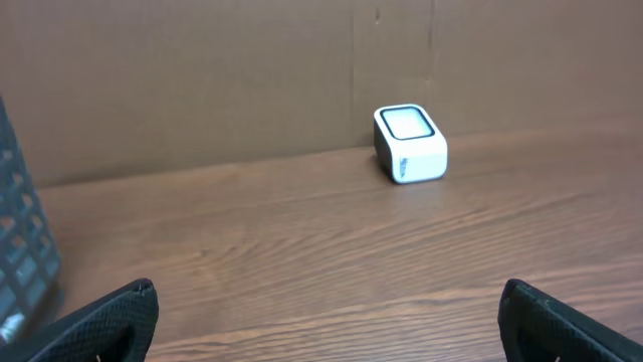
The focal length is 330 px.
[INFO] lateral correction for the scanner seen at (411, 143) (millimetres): right 134
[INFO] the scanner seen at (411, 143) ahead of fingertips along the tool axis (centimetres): 40.0
